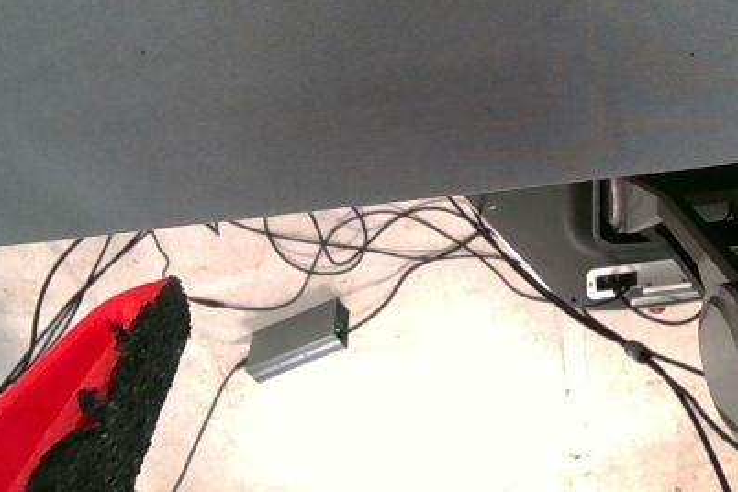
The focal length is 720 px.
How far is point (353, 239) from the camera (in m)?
1.341
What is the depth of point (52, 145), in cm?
21.1
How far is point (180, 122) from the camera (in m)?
0.210
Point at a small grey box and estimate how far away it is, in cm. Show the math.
Position in the image: (313, 333)
Endpoints: (247, 360), (347, 320)
Size in pixels = sqrt((347 - 247)^2 + (360 - 320)^2) = 108 px
Physical size ≈ 21.8 cm
Distance from the camera = focal length * physical size / size in pixels = 720 * 21.8 / 108 = 145.3 cm
